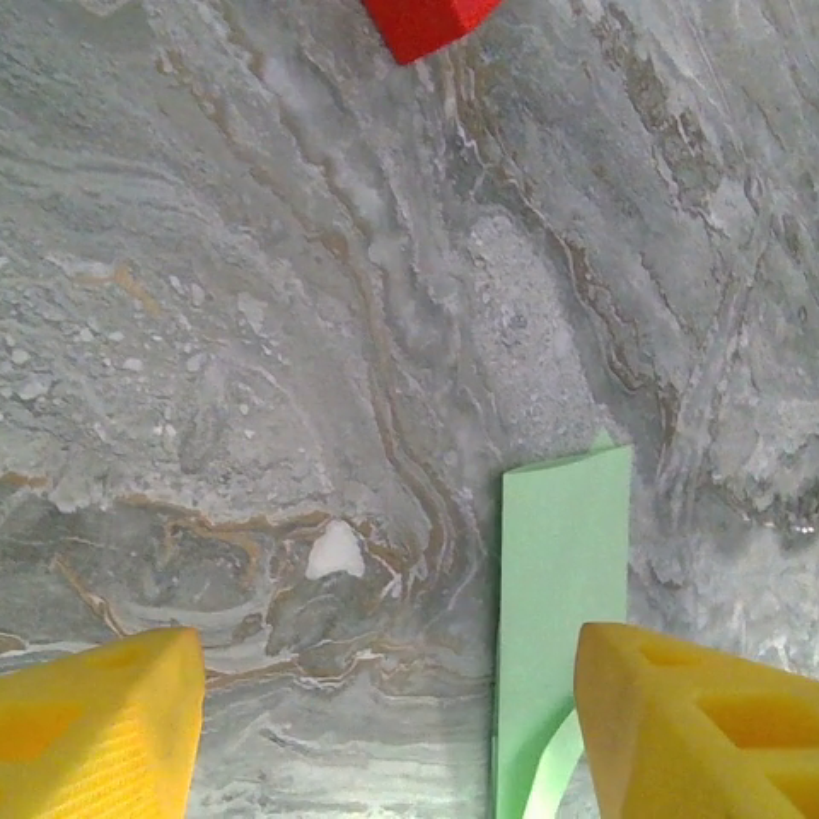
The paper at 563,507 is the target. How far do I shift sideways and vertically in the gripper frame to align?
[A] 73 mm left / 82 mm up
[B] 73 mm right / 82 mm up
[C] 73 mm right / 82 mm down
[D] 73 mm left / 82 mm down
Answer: C
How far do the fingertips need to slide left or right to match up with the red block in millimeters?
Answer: 8 mm right.
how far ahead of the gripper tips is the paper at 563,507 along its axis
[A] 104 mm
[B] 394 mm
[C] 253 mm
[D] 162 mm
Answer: D
